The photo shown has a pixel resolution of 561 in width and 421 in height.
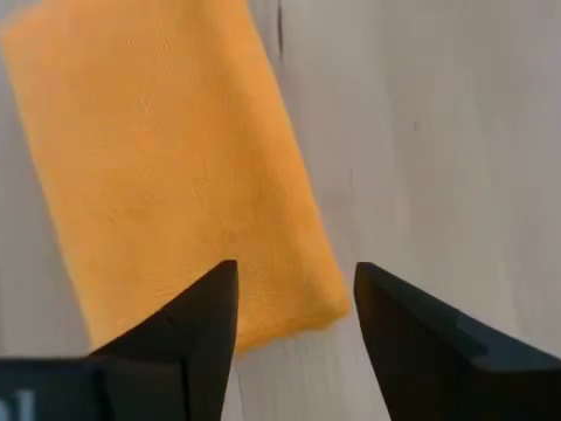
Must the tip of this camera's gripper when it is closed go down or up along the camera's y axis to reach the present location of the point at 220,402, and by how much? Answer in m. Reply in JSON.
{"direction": "down", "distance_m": 0.024}

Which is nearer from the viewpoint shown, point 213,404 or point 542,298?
point 213,404

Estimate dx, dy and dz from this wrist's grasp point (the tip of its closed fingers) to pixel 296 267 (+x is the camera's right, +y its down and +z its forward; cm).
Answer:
(0.0, 0.3, 3.7)

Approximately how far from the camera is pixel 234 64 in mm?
148

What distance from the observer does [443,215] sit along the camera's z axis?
18.8 centimetres

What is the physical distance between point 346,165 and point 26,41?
148 millimetres

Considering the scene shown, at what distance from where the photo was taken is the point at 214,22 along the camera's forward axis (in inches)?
5.82

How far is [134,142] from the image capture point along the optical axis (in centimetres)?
14.9

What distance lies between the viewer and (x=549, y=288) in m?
0.195

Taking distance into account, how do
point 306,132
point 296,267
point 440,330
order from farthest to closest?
point 306,132
point 296,267
point 440,330

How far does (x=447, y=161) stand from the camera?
0.628 feet

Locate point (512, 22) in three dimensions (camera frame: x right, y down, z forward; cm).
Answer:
(12.3, -10.0, 20.6)

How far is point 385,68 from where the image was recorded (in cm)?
19.0

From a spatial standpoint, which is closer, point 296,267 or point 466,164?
point 296,267

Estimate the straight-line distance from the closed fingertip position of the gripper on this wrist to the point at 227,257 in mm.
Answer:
47

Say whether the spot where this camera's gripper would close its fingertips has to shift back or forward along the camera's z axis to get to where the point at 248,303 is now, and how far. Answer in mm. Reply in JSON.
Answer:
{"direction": "forward", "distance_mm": 36}

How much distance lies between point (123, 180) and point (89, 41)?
5.9 centimetres

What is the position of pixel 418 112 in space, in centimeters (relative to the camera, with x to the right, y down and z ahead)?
(6.8, -4.8, 19.1)

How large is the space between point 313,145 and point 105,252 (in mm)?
102

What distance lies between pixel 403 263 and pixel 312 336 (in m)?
0.055

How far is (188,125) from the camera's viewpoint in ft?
0.487

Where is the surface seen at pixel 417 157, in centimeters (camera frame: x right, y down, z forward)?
(6.7, -2.6, 18.9)

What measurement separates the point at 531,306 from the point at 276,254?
13.8 centimetres

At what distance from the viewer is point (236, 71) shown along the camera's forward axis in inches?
5.83

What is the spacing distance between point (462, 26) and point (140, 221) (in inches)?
7.37

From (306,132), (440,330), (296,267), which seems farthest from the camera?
(306,132)
